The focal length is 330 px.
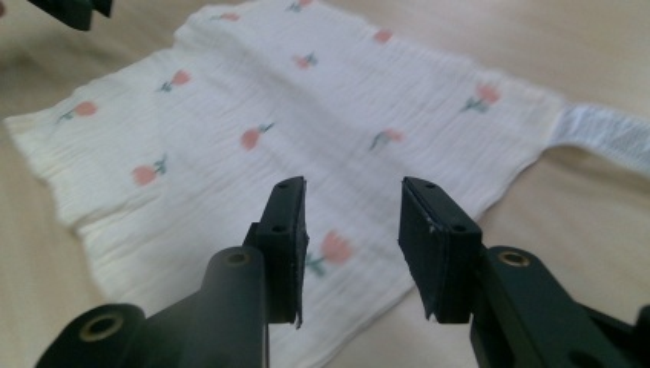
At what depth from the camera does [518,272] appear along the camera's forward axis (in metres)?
0.06

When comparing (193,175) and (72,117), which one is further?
(72,117)

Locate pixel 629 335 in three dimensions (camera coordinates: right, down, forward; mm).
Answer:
(50, 25, 55)

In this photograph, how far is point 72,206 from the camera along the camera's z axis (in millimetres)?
202

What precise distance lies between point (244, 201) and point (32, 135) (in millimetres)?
190

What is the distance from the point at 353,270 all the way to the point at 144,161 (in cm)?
14.9

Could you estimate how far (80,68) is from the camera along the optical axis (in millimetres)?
286

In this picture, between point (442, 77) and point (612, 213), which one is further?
point (442, 77)

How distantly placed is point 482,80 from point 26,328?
28.7 cm

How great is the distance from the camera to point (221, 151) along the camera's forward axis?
20.3 cm

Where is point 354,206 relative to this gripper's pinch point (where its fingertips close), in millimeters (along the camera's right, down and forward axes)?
(7, 5, 63)

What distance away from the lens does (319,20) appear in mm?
273

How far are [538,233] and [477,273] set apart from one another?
0.11 m

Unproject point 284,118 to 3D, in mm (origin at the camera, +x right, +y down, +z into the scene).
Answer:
(-26, -42, 215)

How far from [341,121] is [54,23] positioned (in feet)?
1.12

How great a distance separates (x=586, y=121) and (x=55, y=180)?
32.5cm

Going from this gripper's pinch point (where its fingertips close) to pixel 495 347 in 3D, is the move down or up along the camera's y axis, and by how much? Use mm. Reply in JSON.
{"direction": "down", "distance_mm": 25}

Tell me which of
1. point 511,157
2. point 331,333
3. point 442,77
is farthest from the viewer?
point 442,77

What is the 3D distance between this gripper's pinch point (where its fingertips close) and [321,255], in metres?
0.06

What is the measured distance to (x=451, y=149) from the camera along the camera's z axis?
0.613 ft

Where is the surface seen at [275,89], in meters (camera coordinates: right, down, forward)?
(-0.034, -0.066, 0.233)

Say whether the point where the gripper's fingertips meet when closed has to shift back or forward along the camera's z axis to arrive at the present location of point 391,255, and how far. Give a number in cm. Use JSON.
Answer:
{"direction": "forward", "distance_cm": 4.6}

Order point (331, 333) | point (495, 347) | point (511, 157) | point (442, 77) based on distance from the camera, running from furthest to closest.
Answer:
point (442, 77), point (511, 157), point (331, 333), point (495, 347)

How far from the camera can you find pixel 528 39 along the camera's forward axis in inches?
8.92

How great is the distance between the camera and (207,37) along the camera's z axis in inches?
11.12

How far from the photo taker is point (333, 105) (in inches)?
8.59

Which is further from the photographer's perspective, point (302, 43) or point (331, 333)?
point (302, 43)
